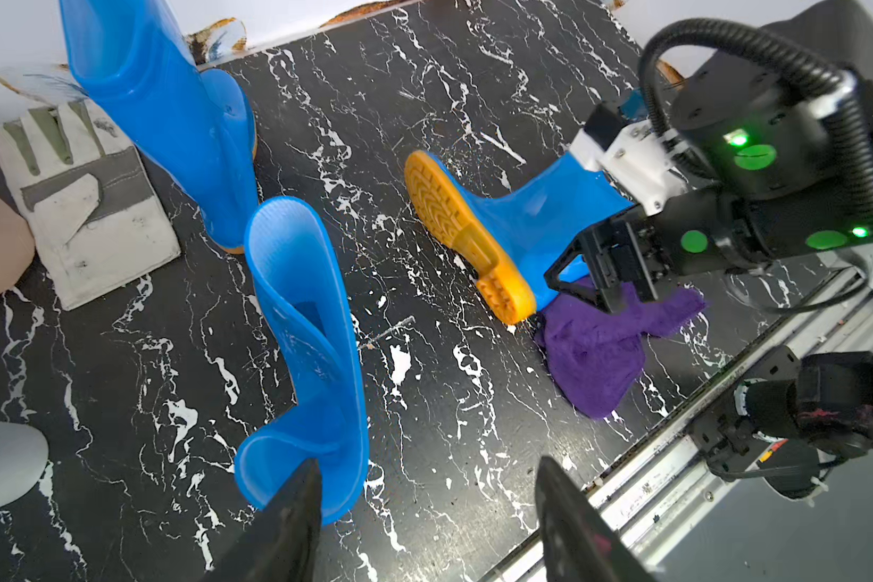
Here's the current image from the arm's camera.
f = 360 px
The Euclidean distance from the gripper fingertips to the purple cloth @ [589, 341] is 38.7cm.
The side offset from the fingertips to the ribbed orange sole @ [450, 222] works out to 2.4cm to the right.
The z-distance from the camera to the ribbed orange sole @ [450, 222] is 42.1cm.
